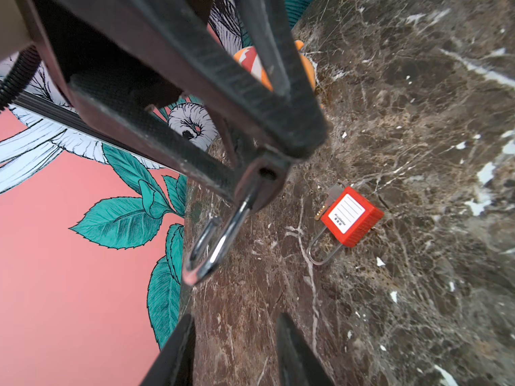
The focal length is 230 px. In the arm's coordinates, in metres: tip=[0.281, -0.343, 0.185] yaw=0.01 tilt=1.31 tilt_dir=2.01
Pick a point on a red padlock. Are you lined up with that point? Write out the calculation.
Red padlock: pixel (353, 219)
Spot straight below the gripper: (422, 341)
Error right in the picture ~ -0.010 m
Error up in the picture ~ 0.096 m
Picture right, in the arm's axes = (cos(yaw), sin(yaw)) = (cos(0.01), sin(0.01)) = (1.000, 0.010)
Picture up, in the arm's axes = (-sin(yaw), cos(yaw)) = (-0.010, 1.000)
Move = error right * picture right + error up * picture up = -0.010 * (1.000, 0.010) + 0.096 * (-0.010, 1.000) = (-0.011, 0.096) m
Goal = tip + move = (0.281, -0.343) + (-0.011, 0.096) = (0.270, -0.247) m
Distance to move = sqrt((-0.011)**2 + 0.096**2) = 0.097 m
Lined up (within 0.02 m)? 0.097 >= 0.02, so no
